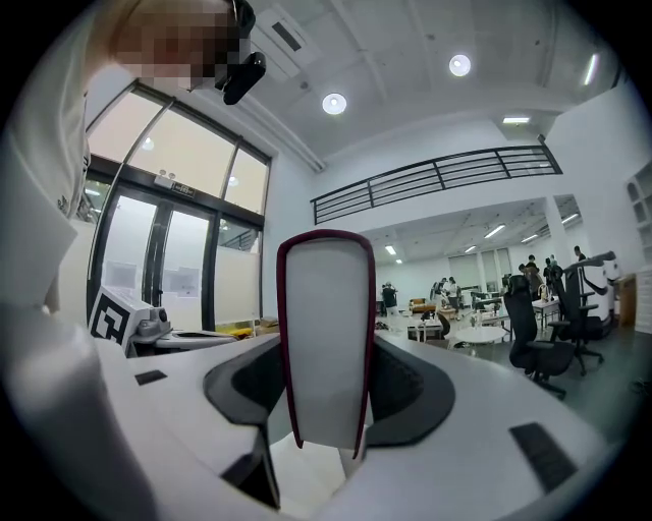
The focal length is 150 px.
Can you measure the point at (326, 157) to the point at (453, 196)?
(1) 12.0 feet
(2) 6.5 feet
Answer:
1
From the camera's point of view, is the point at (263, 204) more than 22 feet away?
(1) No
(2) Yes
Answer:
1
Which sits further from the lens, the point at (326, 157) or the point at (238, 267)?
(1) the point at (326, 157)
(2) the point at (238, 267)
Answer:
1
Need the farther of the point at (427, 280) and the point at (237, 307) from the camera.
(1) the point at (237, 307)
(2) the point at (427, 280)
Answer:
2
